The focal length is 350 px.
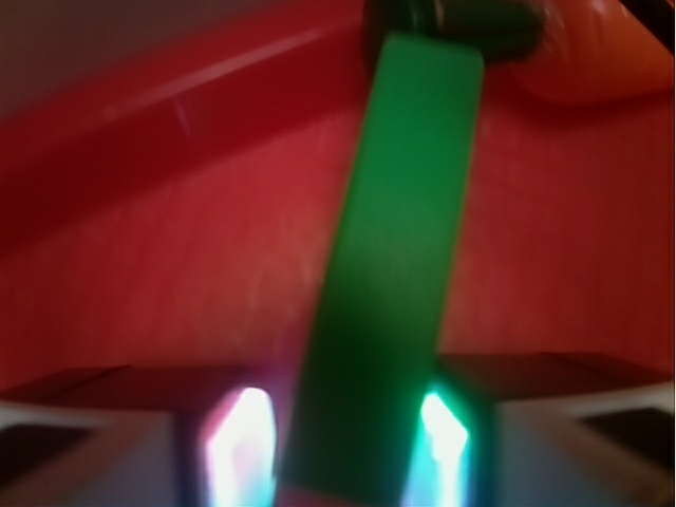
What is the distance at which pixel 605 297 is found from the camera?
7.0 cm

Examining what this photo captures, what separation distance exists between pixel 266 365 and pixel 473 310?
42 mm

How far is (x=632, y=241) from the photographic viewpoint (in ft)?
0.236

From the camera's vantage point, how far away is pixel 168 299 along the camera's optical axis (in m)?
0.069

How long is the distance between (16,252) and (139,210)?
1.16 inches

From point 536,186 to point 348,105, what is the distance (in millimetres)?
45

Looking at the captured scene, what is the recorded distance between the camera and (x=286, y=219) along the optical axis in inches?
2.83

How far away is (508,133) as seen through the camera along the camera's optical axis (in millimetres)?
75

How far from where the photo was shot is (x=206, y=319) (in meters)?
0.068

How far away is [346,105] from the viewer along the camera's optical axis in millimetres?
75

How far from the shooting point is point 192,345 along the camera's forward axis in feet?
0.221

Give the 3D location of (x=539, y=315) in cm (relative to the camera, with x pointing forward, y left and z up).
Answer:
(6.9, -4.5, -1.2)

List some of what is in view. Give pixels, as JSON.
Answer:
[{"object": "green block", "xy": [407, 211]}]

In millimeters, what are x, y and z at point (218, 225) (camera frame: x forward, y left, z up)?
(72, 21, 7)

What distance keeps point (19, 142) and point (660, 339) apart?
0.144 m
